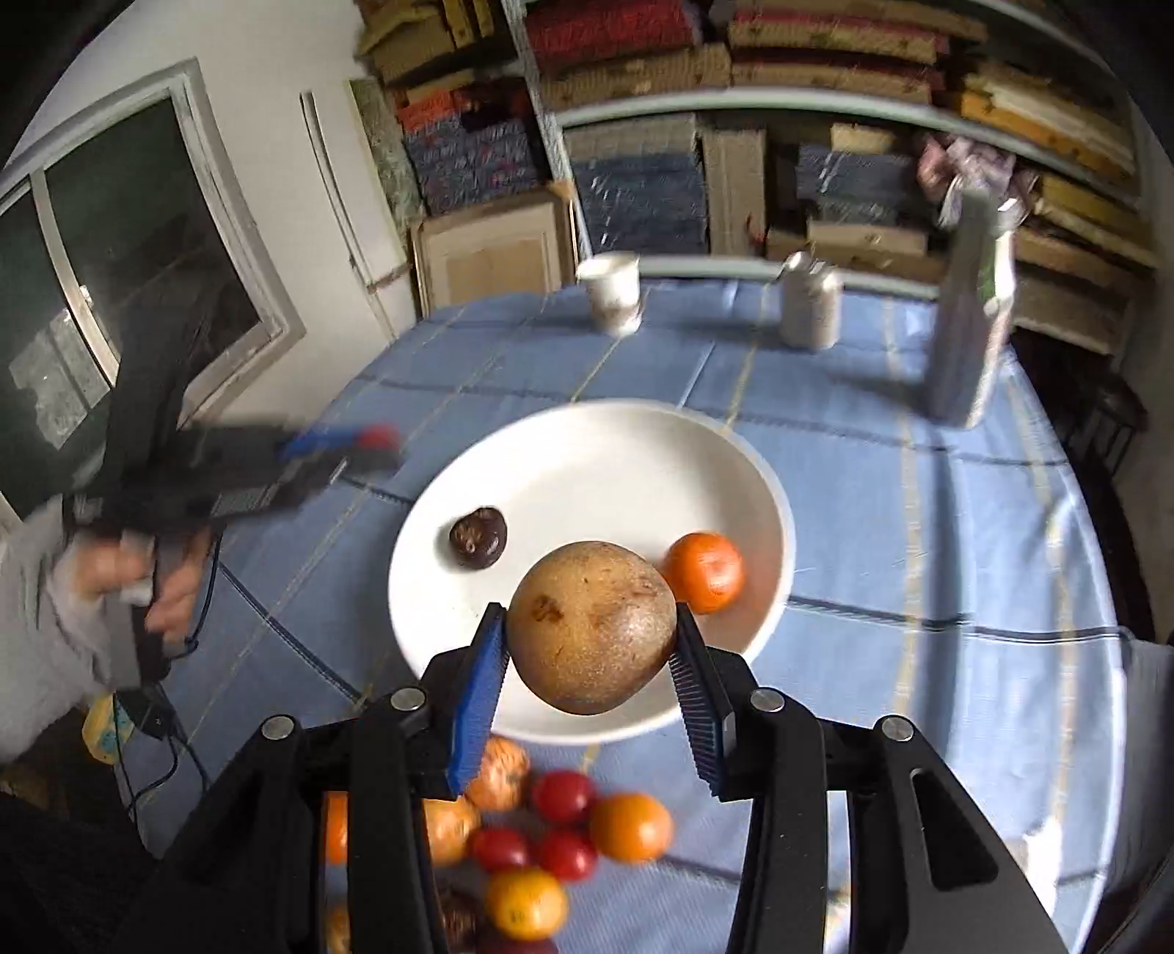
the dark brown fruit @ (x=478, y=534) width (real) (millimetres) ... 41
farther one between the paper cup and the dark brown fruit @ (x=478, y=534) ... paper cup
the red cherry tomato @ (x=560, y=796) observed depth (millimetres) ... 180
